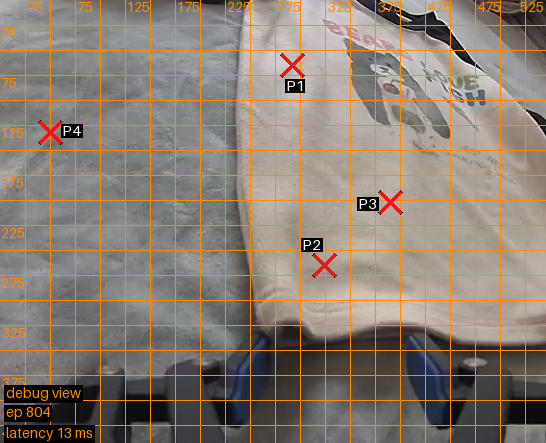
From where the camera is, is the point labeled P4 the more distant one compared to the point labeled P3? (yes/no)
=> No
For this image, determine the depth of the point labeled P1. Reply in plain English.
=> From where the picture was taken, the point labeled P1 is about 0.297 m away.
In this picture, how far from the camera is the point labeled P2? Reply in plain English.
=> From the lens, the point labeled P2 is about 0.195 m away.
